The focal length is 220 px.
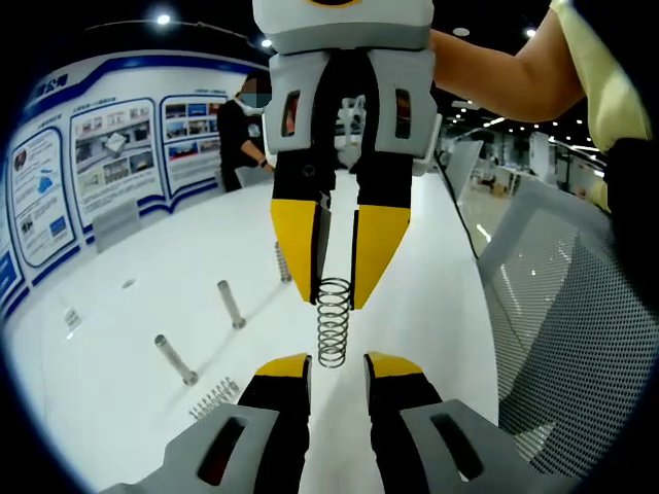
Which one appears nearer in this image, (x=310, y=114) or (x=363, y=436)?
(x=310, y=114)

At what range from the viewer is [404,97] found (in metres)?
0.077

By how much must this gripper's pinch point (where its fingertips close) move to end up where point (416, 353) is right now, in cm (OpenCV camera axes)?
(7.3, 3.5, 6.2)

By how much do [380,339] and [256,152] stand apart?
1.340m

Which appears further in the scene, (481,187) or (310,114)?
(481,187)

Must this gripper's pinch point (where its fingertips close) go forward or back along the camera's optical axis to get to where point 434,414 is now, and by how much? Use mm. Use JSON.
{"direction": "back", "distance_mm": 66}

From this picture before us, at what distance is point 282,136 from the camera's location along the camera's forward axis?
8.7 cm

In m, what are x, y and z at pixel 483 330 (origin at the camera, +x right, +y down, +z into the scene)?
(0.162, 0.084, 0.184)

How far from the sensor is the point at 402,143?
7.8 centimetres

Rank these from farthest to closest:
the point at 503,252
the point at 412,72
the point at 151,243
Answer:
the point at 151,243 → the point at 503,252 → the point at 412,72

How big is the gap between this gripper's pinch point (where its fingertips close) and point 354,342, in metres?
0.089

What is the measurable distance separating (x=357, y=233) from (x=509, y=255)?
0.298 meters

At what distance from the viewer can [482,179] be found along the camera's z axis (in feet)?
13.342

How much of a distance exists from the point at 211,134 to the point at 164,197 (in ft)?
3.033

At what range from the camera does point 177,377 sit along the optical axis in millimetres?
150

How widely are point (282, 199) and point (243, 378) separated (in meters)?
0.165

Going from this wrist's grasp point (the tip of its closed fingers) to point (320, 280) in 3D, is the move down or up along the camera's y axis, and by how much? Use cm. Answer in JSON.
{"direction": "up", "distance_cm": 4.6}

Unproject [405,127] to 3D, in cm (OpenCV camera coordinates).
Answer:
(3.1, -5.4, 7.9)

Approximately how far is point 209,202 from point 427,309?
44.08 inches

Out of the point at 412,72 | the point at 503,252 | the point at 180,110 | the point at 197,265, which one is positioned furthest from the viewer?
the point at 180,110

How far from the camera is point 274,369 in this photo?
0.083 meters

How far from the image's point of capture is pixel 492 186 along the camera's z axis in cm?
392.1

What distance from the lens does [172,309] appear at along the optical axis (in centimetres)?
24.5

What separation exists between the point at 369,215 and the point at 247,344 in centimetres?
19.0

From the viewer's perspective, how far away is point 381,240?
84 mm

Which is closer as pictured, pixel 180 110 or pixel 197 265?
pixel 197 265

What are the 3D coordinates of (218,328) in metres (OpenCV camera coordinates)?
(-0.133, 0.088, 0.217)
